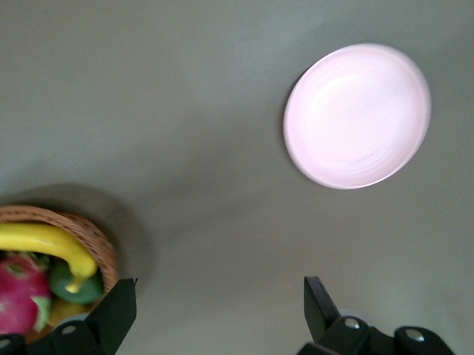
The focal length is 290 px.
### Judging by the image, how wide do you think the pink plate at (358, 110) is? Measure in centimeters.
20.6 cm

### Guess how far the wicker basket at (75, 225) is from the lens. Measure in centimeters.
40.3 cm

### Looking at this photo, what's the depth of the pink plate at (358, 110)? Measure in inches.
16.0 in

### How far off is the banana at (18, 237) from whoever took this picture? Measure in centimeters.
41.0 cm

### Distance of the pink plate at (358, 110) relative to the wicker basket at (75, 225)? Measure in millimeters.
434 mm

